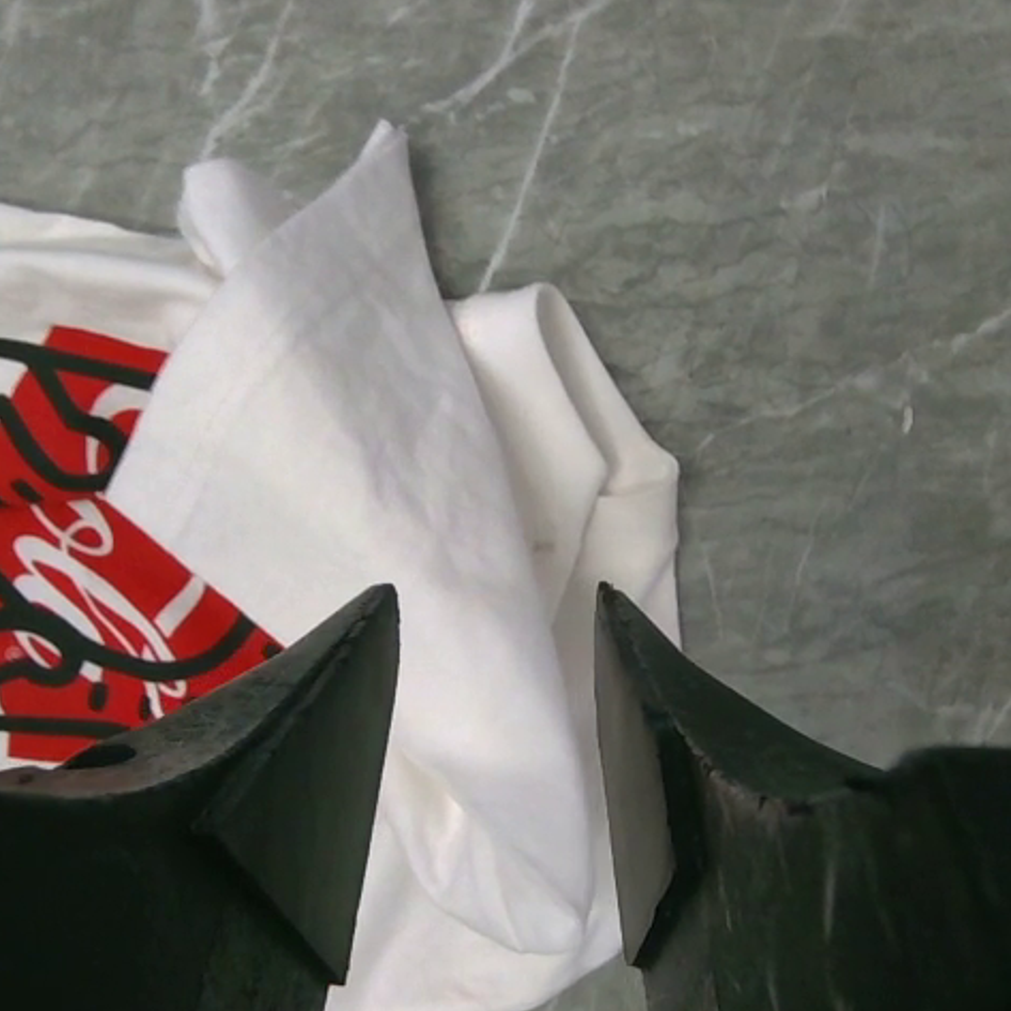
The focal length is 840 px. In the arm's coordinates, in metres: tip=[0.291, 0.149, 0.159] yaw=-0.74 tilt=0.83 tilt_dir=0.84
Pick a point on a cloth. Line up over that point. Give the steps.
Cloth: at (347, 432)
Going straight down, the gripper lands at: (514, 553)
Offset right in the image ≈ -0.044 m
Offset up in the image ≈ 0.034 m
Image right, in the arm's axes = (cos(yaw), sin(yaw)) = (cos(-0.74), sin(-0.74)) = (0.738, -0.674)
Image up, in the arm's axes = (-sin(yaw), cos(yaw)) = (0.674, 0.738)
Move = offset right × image right + offset up × image up = -0.044 × (0.738, -0.674) + 0.034 × (0.674, 0.738) = (-0.010, 0.055) m
Goal = tip + move = (0.291, 0.149) + (-0.010, 0.055) = (0.281, 0.204) m
Length of the move = √((-0.010)² + 0.055²) = 0.056 m
Lined up before the move (within 0.02 m)? 0.056 ≥ 0.02, so no
